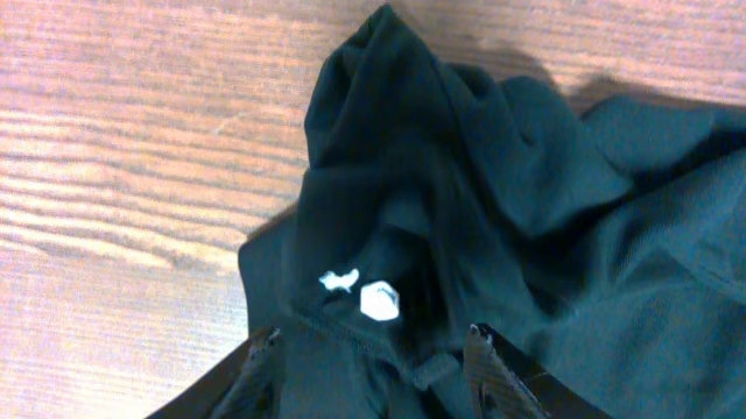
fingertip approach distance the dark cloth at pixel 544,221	10.5 cm
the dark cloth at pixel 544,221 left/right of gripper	right
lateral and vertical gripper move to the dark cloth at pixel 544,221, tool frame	right: 8.9 cm, down: 2.0 cm
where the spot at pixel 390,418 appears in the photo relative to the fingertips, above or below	below
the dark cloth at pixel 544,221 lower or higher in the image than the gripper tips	higher
